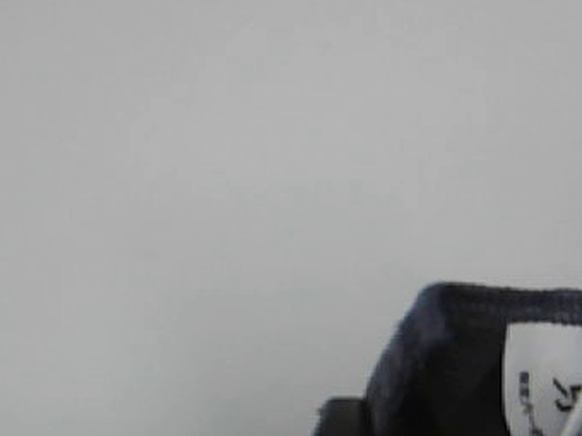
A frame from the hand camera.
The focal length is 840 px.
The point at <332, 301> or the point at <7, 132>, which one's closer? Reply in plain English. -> The nearer one is the point at <332, 301>.
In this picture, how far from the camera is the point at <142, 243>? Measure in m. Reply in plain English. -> Depth: 0.275 m.
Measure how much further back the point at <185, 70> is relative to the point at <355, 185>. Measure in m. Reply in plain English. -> Estimated 0.052 m.
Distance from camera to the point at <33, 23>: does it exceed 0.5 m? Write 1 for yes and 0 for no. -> 0
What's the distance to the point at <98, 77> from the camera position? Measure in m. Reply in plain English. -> It's about 0.339 m away.
